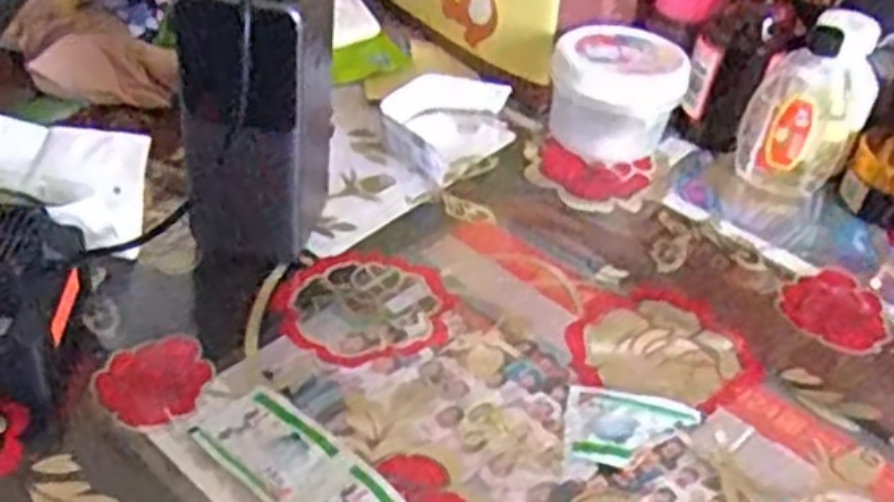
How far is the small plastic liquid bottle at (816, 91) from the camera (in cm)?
50.5
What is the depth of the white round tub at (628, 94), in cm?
54.1
